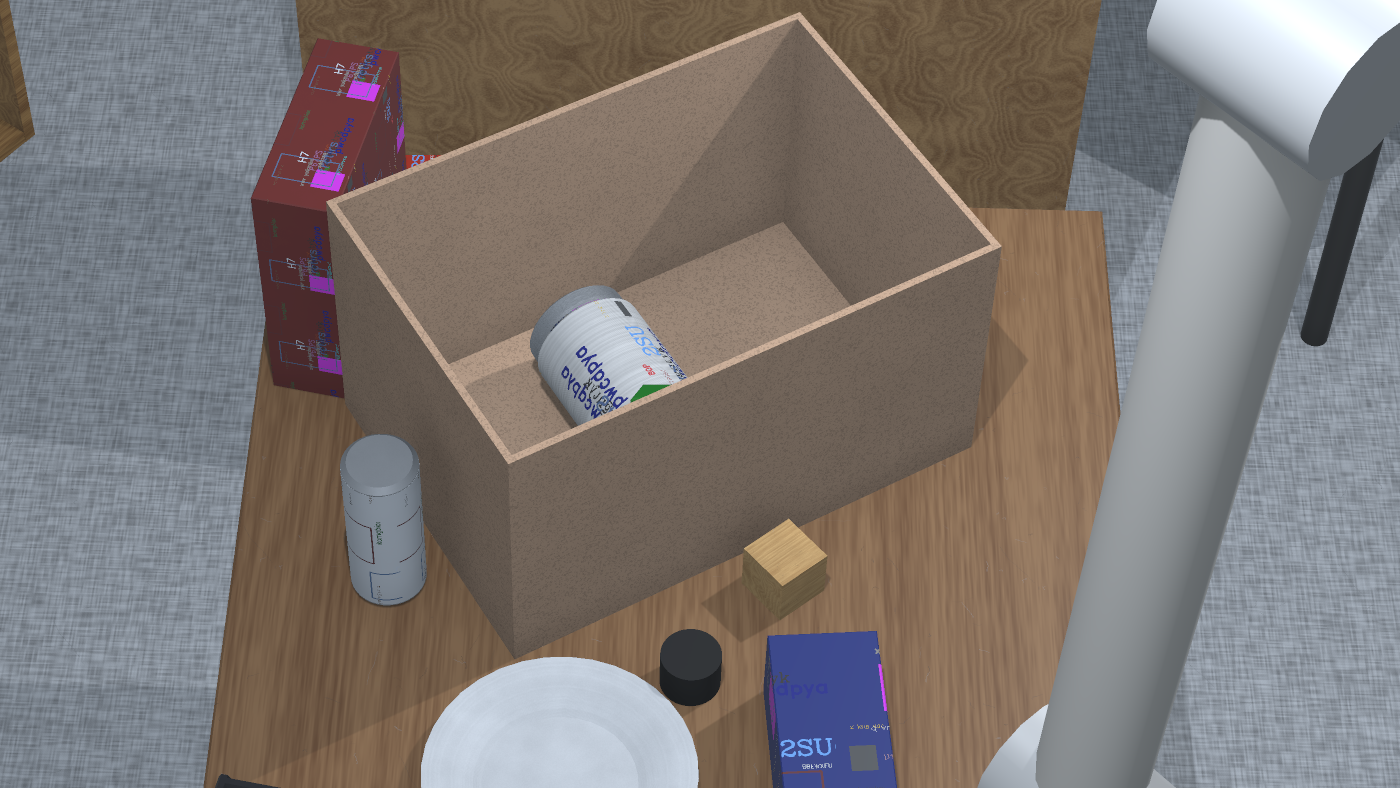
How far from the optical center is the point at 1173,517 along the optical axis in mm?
1636

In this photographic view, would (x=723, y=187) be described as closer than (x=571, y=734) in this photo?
No

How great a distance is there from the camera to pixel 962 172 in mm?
2726

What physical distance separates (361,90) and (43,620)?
942mm

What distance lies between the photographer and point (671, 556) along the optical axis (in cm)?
218.6

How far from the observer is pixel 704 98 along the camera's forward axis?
2.272m

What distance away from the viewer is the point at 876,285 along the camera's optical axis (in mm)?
2324

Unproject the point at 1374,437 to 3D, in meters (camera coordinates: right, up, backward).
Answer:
(0.678, -0.044, -3.159)

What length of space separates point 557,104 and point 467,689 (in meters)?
0.698

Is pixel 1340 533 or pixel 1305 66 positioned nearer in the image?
pixel 1305 66

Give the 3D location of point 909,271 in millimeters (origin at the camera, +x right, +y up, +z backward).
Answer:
(151, 88, -2263)

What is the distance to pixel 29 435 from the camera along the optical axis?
10.217 feet

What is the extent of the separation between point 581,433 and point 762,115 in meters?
0.400

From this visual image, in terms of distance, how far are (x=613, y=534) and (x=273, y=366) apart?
0.329m

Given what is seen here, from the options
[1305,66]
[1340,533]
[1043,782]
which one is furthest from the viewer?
[1340,533]

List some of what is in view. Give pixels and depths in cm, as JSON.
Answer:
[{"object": "box", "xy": [294, 189], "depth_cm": 216.6}, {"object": "can", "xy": [384, 518], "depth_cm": 211.4}]

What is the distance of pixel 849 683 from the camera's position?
6.843 feet

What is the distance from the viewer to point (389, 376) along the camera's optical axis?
217.1cm
